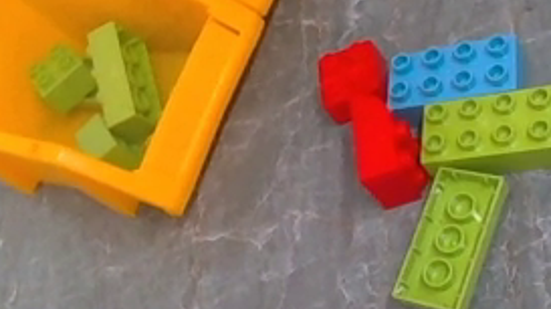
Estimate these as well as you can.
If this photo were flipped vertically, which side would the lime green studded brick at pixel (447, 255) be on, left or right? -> right
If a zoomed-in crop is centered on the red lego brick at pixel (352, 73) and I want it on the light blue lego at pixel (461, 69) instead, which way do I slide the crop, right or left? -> right
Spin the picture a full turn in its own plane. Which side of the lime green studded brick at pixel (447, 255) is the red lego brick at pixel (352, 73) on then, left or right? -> left
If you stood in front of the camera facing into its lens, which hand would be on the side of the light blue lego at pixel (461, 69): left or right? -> left
